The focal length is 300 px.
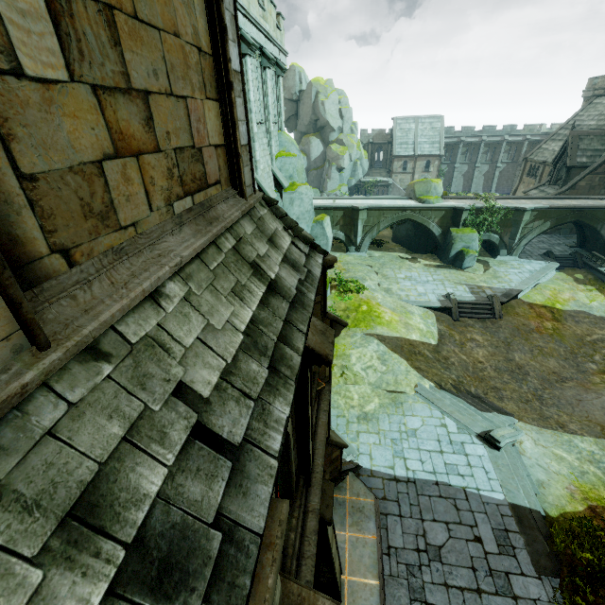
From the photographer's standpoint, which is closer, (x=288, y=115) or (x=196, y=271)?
(x=196, y=271)

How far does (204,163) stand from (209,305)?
2010 millimetres

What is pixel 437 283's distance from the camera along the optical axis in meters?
25.4

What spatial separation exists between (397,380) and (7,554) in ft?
52.7

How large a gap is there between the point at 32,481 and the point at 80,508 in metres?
0.26

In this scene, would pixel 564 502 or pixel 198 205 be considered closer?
pixel 198 205

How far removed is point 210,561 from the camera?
1761 millimetres

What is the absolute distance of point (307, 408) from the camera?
4707mm

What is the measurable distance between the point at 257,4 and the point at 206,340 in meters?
16.8

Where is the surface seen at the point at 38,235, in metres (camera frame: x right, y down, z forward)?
(-1.58, -0.40, 1.81)

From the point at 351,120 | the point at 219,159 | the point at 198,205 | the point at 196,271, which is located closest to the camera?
the point at 196,271

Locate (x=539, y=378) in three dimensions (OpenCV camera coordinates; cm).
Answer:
(1371, 441, 1752)

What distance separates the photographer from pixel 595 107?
1471 inches

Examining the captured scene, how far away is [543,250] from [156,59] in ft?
126

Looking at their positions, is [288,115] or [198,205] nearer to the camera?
[198,205]

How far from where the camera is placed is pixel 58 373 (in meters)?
1.67

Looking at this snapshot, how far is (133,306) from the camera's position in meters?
2.26

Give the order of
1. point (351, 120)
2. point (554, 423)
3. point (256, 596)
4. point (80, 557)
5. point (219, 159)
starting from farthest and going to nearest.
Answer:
point (351, 120) > point (554, 423) > point (219, 159) > point (256, 596) > point (80, 557)

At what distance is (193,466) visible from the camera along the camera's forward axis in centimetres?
201

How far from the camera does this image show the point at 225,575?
1.78 meters

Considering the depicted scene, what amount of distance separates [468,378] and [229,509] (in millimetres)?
18379

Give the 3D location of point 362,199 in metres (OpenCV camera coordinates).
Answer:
(6.30, -10.77, 31.75)

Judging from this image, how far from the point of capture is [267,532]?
2.09 m
